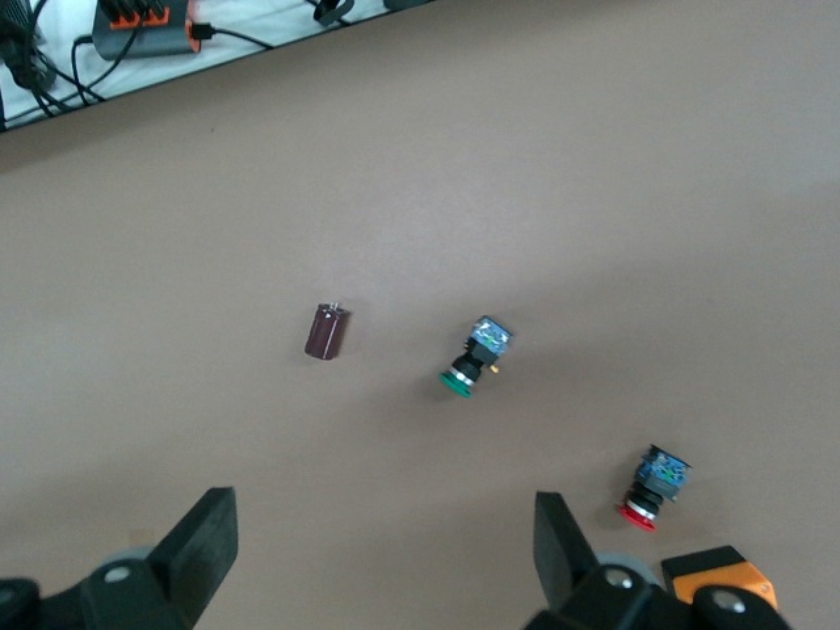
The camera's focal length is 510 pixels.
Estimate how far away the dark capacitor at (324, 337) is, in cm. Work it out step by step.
Real size ≈ 5.6 cm
Endpoints: (318, 357), (336, 303)
Apparent size = √((336 - 318)² + (357 - 303)²) = 57 px
Depth = focal length × real size / apparent size = 510 × 5.6 / 57 = 50.1 cm
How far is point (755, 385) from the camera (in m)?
0.507
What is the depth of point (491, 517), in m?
0.536
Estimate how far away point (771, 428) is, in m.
0.510
